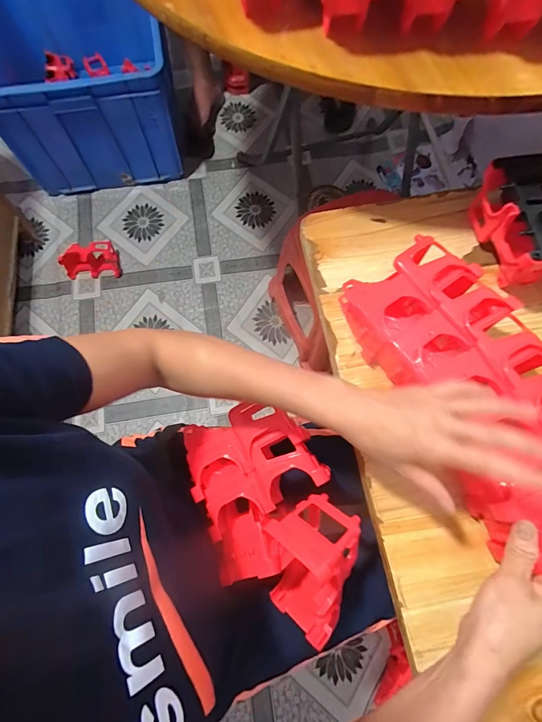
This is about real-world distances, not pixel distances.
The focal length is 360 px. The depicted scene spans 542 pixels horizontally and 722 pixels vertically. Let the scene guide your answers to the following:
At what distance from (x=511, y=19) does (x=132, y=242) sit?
3.452ft

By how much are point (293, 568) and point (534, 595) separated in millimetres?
260

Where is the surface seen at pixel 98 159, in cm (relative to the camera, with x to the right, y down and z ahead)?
(-52.5, -61.6, 108.8)

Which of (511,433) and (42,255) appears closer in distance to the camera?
(511,433)

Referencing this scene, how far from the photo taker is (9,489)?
0.21 metres

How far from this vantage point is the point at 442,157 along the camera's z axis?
1269 mm

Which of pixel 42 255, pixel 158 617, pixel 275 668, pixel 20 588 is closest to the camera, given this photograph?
pixel 20 588

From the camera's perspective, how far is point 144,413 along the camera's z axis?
3.176 feet

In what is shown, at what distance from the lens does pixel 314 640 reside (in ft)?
1.35

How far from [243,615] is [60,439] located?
362mm

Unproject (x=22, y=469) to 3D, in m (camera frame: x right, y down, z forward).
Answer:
(-0.150, 0.066, 0.216)

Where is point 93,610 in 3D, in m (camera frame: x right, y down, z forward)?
(-0.101, 0.143, 0.205)

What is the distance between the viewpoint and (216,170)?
1.24m

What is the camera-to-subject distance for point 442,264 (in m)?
0.42

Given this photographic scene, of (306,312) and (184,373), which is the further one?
(306,312)

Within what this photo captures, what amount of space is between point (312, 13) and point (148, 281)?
0.83 metres

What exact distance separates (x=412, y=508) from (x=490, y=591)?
0.11m

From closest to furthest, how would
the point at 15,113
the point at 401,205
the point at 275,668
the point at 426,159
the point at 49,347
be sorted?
1. the point at 49,347
2. the point at 275,668
3. the point at 401,205
4. the point at 15,113
5. the point at 426,159

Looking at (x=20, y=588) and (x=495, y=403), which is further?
(x=495, y=403)

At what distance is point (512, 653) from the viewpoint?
28.0 cm

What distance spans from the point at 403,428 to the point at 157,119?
1.10 metres

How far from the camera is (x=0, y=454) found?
205 millimetres

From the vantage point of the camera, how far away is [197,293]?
1.10m
